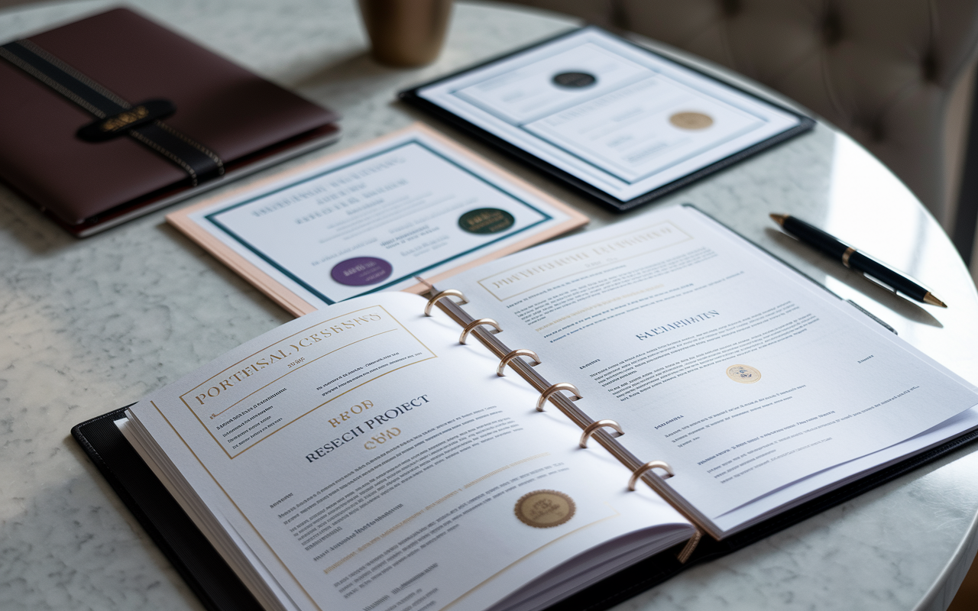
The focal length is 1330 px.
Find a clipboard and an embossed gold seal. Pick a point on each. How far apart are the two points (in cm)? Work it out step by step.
Clipboard: at (586, 94), depth ≈ 103.2 cm
Embossed gold seal: at (544, 509), depth ≈ 64.5 cm
Offset across the image ≈ 26.7 cm
Depth offset = 103.2 - 64.5 = 38.7 cm
Total distance = √(offset across the image² + depth offset²) = √(26.7² + 38.7²) = 47.0 cm
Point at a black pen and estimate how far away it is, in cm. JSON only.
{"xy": [856, 259], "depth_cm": 83.0}
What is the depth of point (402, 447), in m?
0.674
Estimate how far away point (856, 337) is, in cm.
75.7
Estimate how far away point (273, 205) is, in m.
0.903
